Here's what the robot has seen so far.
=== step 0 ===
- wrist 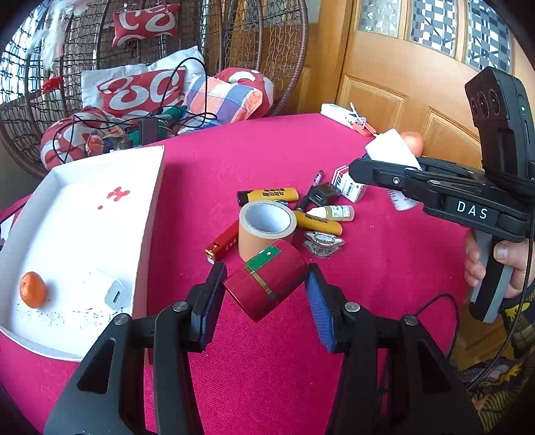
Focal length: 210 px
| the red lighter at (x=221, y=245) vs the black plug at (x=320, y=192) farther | black plug |
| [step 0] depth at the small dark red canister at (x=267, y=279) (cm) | 9.9 |
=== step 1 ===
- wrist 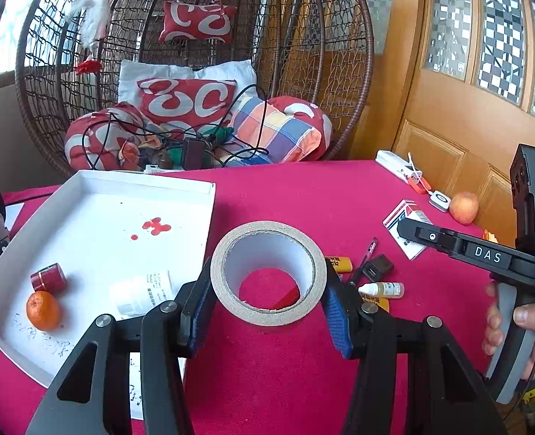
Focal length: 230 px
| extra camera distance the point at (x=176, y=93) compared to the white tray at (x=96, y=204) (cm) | 39.3 |
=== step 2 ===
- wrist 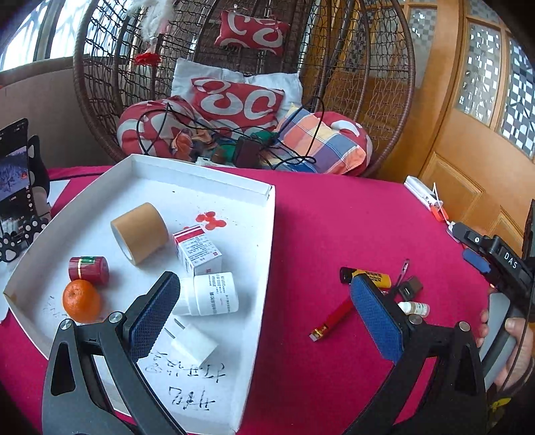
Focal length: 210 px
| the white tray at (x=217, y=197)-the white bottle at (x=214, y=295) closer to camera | white bottle |
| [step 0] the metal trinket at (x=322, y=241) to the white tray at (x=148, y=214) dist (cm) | 18.3 |
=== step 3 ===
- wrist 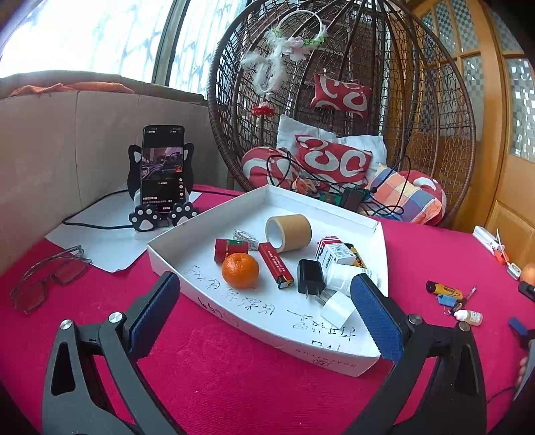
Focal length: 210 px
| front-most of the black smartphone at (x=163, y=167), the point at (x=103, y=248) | point at (x=103, y=248) |
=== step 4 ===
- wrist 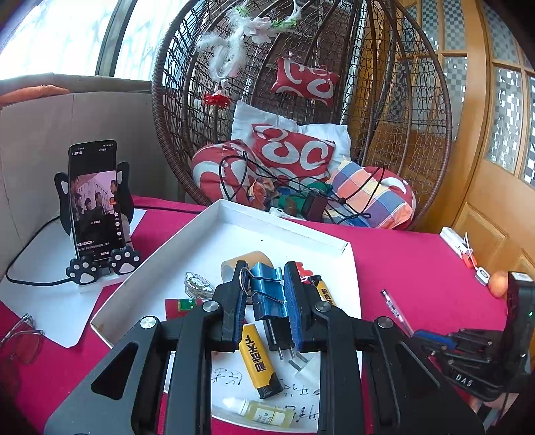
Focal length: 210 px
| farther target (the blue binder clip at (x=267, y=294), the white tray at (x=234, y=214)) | white tray |
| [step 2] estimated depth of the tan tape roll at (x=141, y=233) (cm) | 18.0 |
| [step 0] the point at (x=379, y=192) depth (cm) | 32.0 |
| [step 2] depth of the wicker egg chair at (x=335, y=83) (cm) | 74.2 |
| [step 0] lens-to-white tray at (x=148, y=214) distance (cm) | 18.5 |
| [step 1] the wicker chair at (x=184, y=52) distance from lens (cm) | 76.8 |
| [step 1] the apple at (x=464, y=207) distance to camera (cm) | 40.7 |
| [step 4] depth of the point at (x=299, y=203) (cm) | 52.5 |
